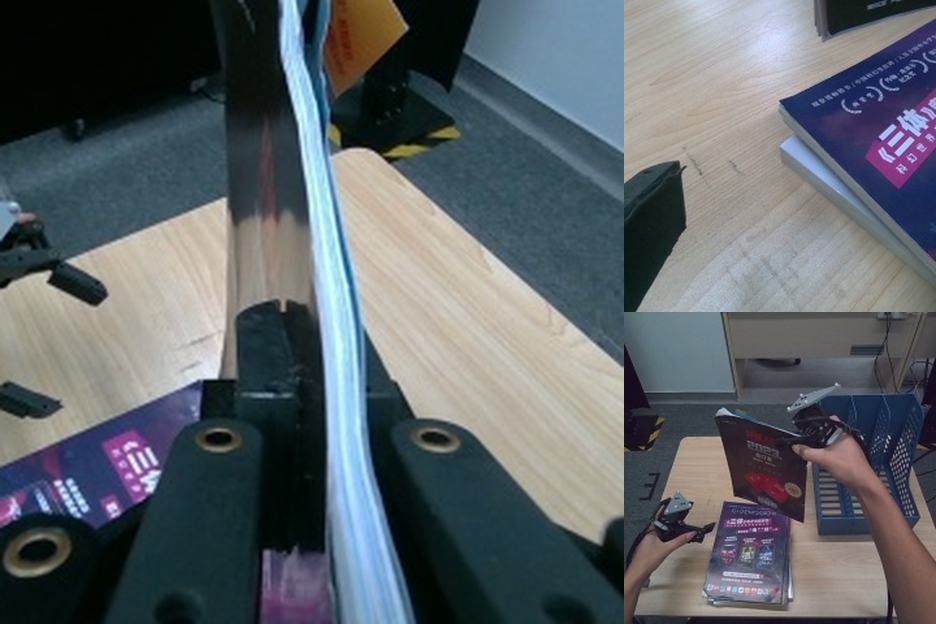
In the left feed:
Q1. The spot at column 549, row 32 farther than the spot at column 14, row 295 by?
A1. 41.3 inches

Q2. hey which is further back, the spot at column 68, row 495 or the spot at column 146, row 336
A2. The spot at column 146, row 336

Q3. Could you figure out which of the spot at column 617, row 188 and the spot at column 479, row 78 is farther away?
A3. The spot at column 479, row 78

Q4. Give the depth of the spot at column 16, row 274 relative to the camera.
A4. 14.1 inches

